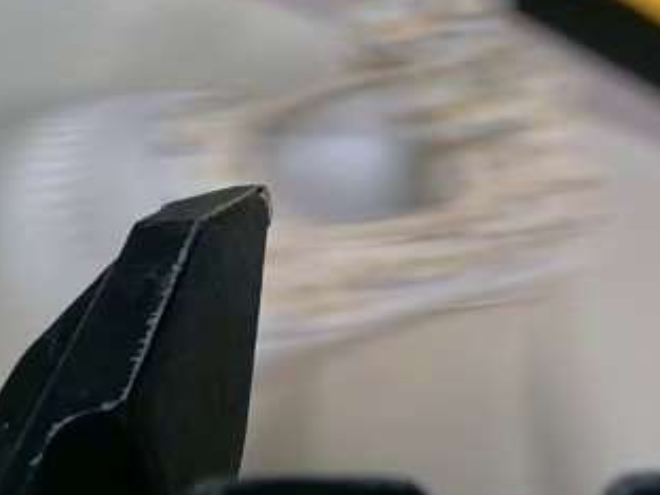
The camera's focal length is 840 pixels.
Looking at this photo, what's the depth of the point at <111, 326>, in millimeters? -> Roughly 69 mm.
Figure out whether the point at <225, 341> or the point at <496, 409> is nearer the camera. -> The closer one is the point at <225, 341>.
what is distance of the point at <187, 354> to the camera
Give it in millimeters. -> The point at <187, 354> sits about 73 mm away.
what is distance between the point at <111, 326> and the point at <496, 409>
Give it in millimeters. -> Close to 149 mm.
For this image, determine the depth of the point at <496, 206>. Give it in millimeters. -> 227 mm from the camera.
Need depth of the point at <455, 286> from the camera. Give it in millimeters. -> About 211 mm from the camera.
